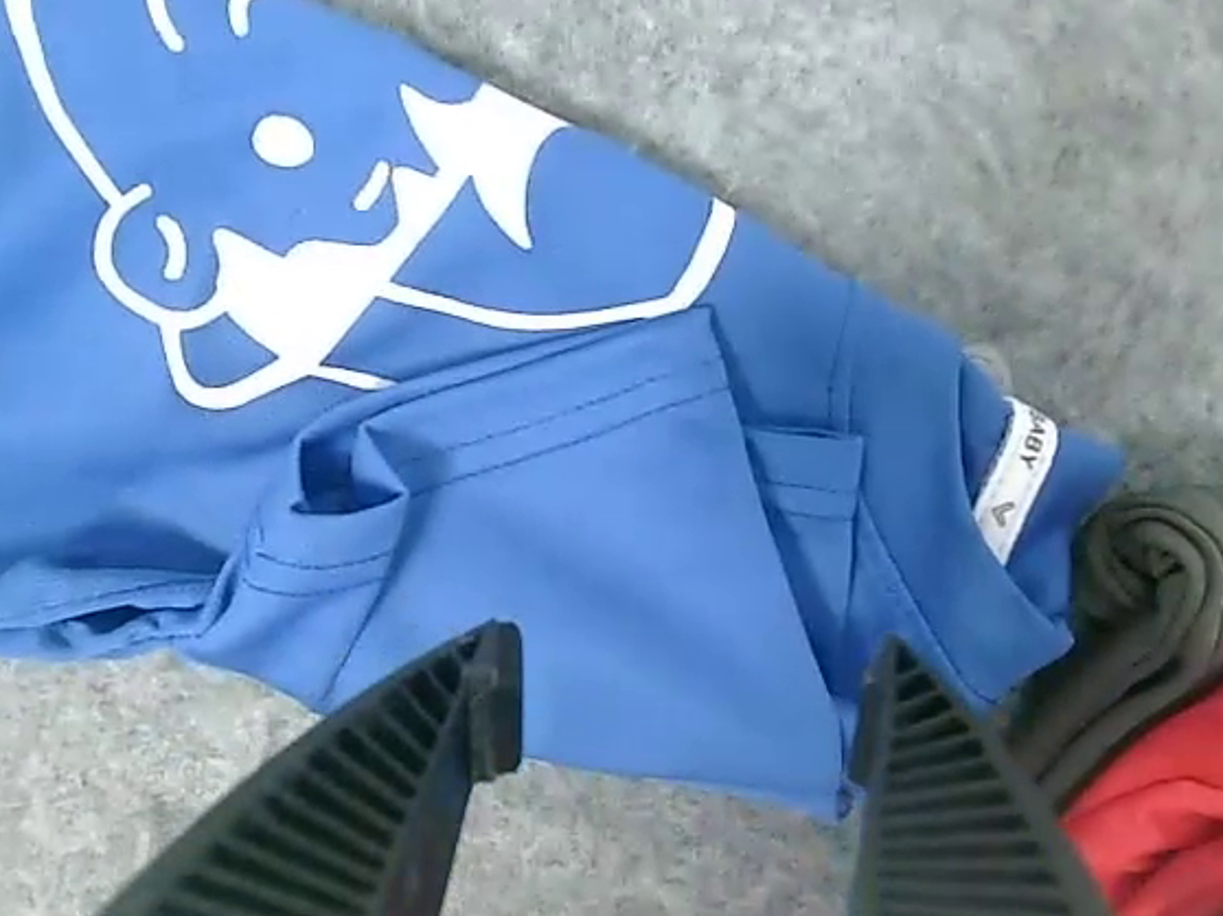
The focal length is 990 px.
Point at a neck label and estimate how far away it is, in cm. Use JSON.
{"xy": [1015, 474], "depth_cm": 19.8}
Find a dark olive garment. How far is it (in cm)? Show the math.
Pixel: (1153, 590)
Edge pixels: (1083, 557), (1196, 694)
Apparent size = √((1196 - 1083)² + (694 - 557)²) = 178 px
Physical size ≈ 3.3 cm
Depth = focal length × physical size / apparent size = 990 × 3.3 / 178 = 18.4 cm
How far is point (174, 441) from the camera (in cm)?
20.4
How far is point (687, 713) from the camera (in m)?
0.208
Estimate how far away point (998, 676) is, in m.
0.197
